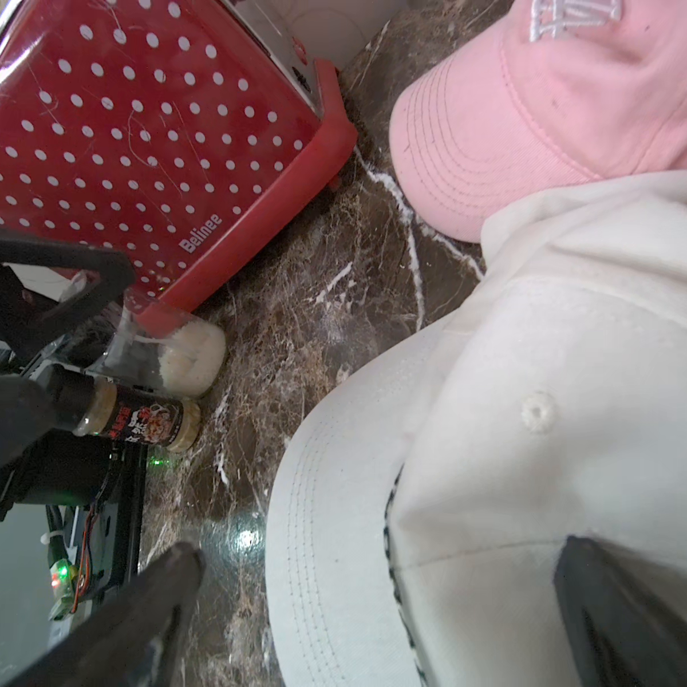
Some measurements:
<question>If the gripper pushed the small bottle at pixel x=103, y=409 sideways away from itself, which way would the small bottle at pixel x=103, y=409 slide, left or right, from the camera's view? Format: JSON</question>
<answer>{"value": "left"}</answer>
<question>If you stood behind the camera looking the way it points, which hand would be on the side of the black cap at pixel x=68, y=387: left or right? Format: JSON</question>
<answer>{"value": "left"}</answer>
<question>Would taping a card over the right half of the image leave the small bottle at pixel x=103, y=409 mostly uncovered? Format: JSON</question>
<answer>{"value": "yes"}</answer>
